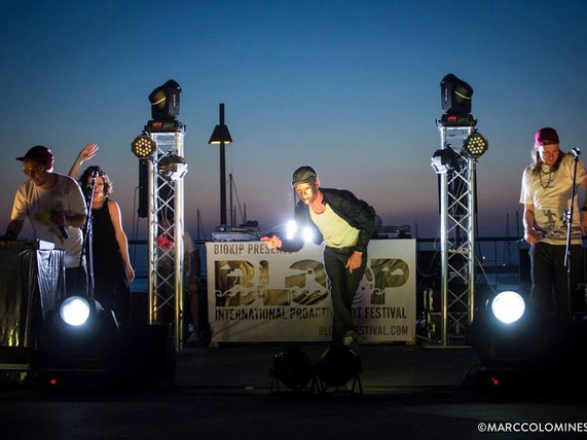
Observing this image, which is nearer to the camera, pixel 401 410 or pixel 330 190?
pixel 401 410

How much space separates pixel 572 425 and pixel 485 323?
5.22ft

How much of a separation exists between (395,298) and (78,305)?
482 centimetres

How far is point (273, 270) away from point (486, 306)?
14.2ft

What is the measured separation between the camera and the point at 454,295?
430 inches

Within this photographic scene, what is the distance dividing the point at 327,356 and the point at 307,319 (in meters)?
4.08

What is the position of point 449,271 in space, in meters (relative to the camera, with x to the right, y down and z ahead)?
(2.02, 0.67, 12.02)

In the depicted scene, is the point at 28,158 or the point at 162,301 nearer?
the point at 28,158

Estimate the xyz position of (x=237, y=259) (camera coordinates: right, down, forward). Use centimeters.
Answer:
(-63, 45, 1058)

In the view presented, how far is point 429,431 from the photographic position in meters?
4.79

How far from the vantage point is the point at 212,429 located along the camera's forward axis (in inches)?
195

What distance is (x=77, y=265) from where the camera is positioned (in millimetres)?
7348

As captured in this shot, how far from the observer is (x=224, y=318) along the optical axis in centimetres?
1059

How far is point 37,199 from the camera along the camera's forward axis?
23.8 feet

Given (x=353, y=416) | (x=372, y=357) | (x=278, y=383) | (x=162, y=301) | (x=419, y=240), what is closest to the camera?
(x=353, y=416)

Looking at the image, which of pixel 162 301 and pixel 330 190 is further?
pixel 162 301

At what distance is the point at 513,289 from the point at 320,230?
61.4 inches

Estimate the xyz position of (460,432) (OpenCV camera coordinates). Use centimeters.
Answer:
(85, 108, 472)

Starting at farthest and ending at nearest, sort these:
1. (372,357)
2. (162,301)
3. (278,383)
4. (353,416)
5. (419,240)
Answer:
(419,240) > (162,301) > (372,357) > (278,383) > (353,416)

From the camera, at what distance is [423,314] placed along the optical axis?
12.1 meters

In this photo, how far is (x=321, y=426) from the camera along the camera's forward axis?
16.5 feet

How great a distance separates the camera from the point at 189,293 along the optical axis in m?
11.1

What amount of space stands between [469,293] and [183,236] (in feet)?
11.1
